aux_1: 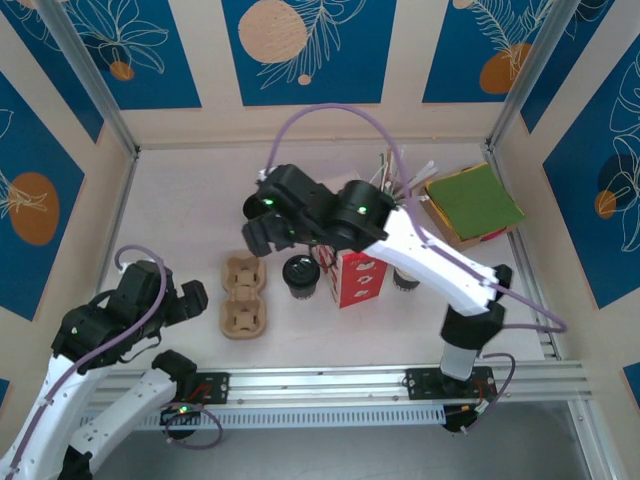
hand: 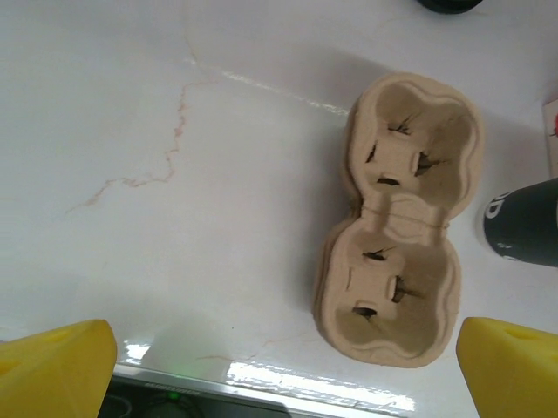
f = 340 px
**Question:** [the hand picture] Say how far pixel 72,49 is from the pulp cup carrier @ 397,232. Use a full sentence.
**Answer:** A straight line from pixel 72,49 to the pulp cup carrier @ 397,232 would be 0.303m long.

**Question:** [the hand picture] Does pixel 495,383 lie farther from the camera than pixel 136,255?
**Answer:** no

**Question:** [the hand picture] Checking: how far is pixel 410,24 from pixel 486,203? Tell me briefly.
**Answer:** The real-world distance between pixel 410,24 and pixel 486,203 is approximately 0.199m.

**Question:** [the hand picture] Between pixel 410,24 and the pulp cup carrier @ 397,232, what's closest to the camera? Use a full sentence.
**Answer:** Of pixel 410,24 and the pulp cup carrier @ 397,232, the lower depth value goes to the pulp cup carrier @ 397,232.

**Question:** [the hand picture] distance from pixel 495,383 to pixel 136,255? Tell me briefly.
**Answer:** Pixel 495,383 and pixel 136,255 are 0.260m apart.

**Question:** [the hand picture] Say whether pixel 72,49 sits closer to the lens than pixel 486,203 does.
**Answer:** yes

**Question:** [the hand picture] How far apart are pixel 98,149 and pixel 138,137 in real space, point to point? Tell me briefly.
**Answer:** The 3D distance between pixel 98,149 and pixel 138,137 comes to 0.033m.

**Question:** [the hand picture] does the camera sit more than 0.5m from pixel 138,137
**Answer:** no

